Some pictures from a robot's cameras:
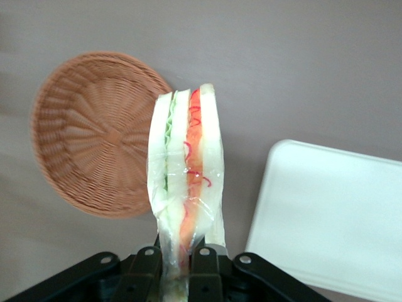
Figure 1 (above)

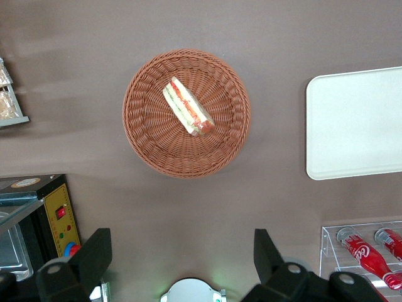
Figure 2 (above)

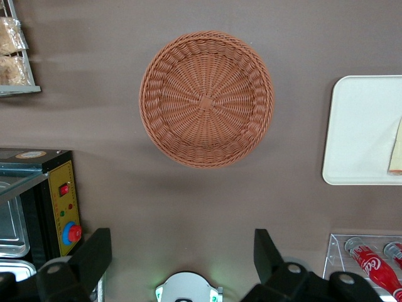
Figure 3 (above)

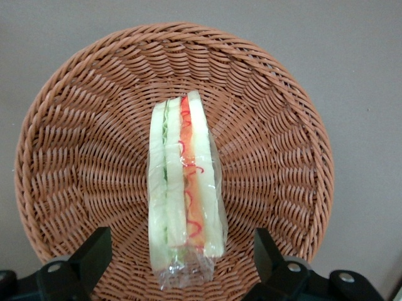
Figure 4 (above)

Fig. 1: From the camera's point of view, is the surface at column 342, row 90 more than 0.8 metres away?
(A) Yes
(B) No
(B)
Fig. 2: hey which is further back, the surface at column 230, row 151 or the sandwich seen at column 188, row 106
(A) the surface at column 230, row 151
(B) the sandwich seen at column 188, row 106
(A)
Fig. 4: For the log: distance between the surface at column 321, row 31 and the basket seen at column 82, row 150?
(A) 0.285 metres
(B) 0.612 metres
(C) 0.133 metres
(A)
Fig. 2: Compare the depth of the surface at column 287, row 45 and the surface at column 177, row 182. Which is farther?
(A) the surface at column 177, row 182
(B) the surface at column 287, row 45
(A)
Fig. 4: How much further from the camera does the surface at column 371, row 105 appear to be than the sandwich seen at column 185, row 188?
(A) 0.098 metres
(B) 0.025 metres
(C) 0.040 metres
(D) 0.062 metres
(A)
